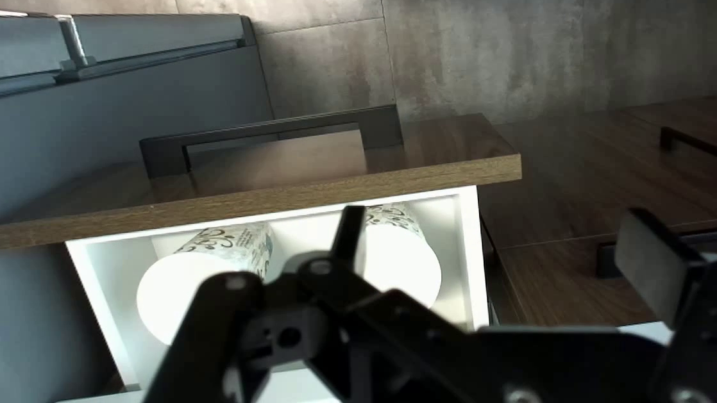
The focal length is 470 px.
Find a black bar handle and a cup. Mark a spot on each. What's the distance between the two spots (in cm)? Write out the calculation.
Black bar handle: pixel (164, 152), depth ≈ 39.6 cm
Cup: pixel (233, 248), depth ≈ 37.0 cm
Difference across the image ≈ 10.2 cm
Depth difference = 39.6 − 37.0 = 2.6 cm
Distance = √(difference across the image² + depth difference²) = √(10.2² + 2.6²) = 10.5 cm
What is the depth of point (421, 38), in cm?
109.0
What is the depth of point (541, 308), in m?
0.416
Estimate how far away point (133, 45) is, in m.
0.585
